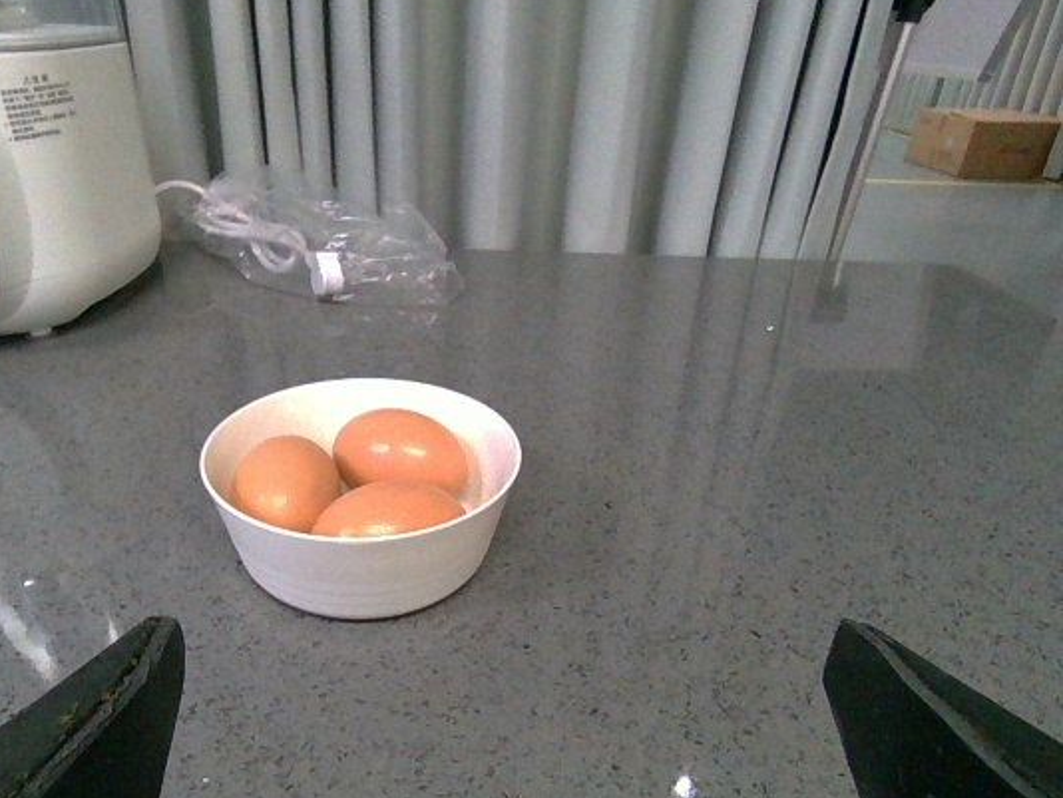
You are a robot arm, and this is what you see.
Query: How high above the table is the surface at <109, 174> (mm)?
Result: 96 mm
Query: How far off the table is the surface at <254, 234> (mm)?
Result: 31 mm
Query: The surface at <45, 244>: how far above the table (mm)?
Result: 67 mm
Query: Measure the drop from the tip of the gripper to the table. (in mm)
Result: 123 mm
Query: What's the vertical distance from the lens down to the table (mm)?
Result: 194 mm
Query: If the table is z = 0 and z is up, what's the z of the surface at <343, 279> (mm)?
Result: 18 mm
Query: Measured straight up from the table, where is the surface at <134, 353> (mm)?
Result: 0 mm
